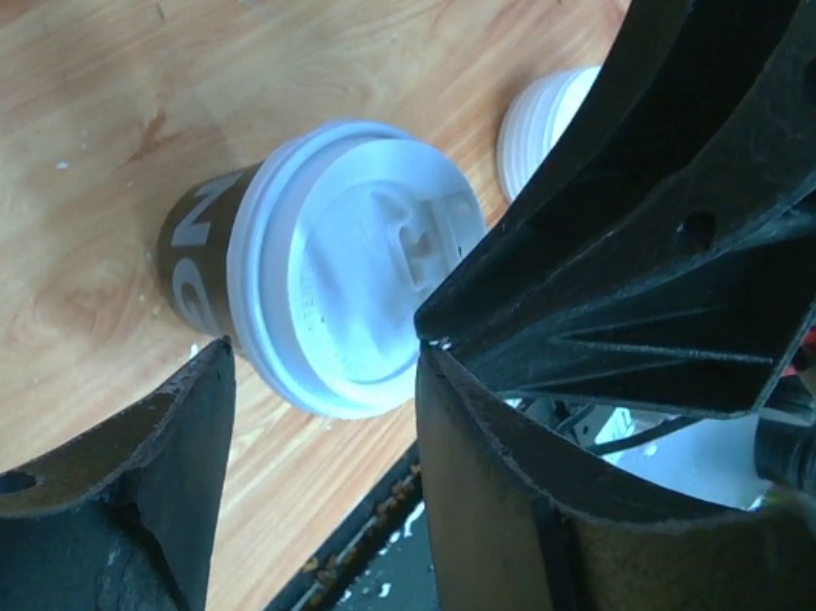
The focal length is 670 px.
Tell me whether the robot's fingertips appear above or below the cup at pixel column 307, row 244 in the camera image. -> below
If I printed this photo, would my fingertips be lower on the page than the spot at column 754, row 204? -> yes
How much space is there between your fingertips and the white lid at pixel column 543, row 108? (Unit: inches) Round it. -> approx. 10 inches
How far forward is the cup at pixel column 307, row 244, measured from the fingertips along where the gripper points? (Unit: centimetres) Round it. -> approx. 4 centimetres
